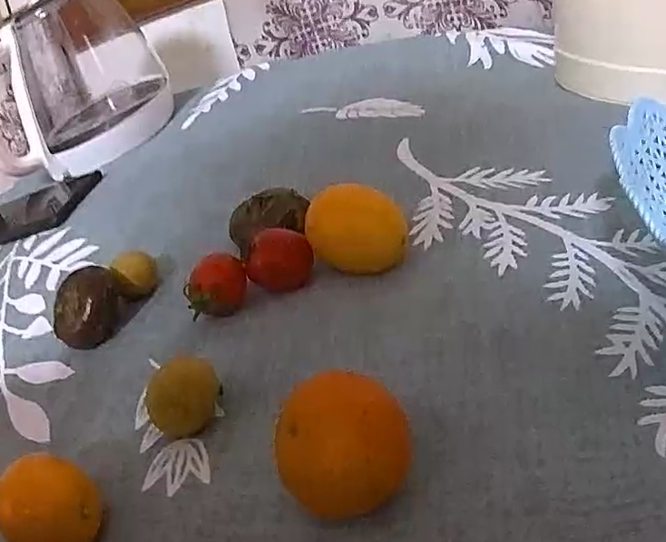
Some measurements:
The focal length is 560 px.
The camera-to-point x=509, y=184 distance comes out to 27.0 centimetres.
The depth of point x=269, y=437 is 18.0 centimetres.
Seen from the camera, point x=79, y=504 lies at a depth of 15.6 centimetres.
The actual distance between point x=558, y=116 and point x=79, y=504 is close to 33.7 centimetres.
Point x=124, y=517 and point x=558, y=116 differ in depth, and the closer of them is point x=124, y=517.
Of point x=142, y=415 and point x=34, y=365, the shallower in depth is point x=142, y=415.
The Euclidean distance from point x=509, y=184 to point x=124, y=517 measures 22.8 centimetres.
